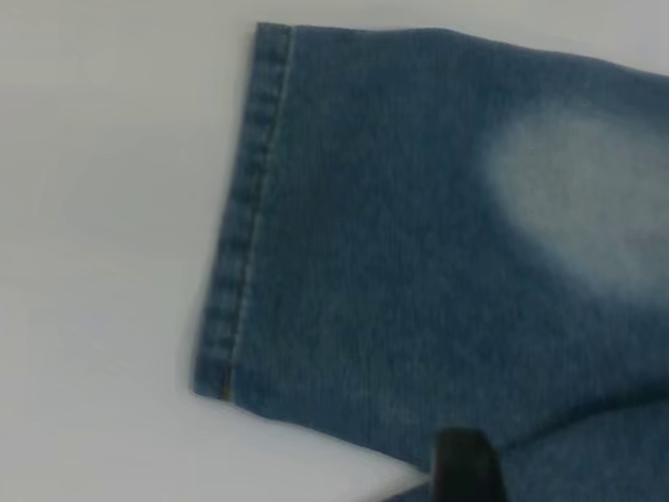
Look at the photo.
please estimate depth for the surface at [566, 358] 39.7 cm
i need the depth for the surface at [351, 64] 43.0 cm
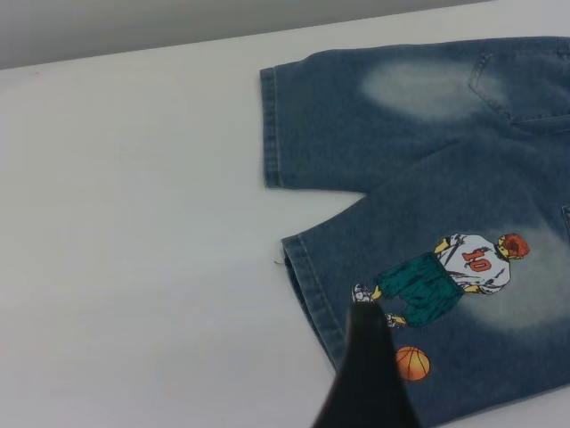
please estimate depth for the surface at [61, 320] 47.8 cm
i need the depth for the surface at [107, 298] 49.0 cm
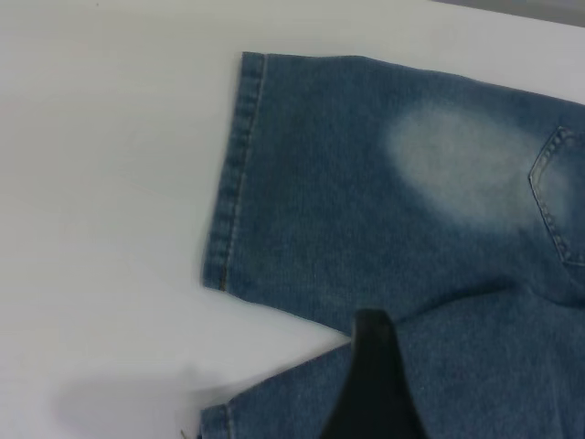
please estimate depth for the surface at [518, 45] 50.3 cm
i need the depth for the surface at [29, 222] 35.5 cm
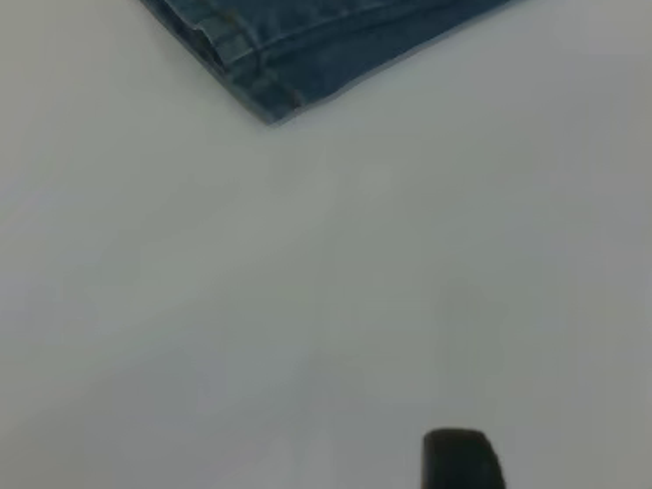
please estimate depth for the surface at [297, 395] 42.9 cm
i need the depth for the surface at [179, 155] 47.7 cm
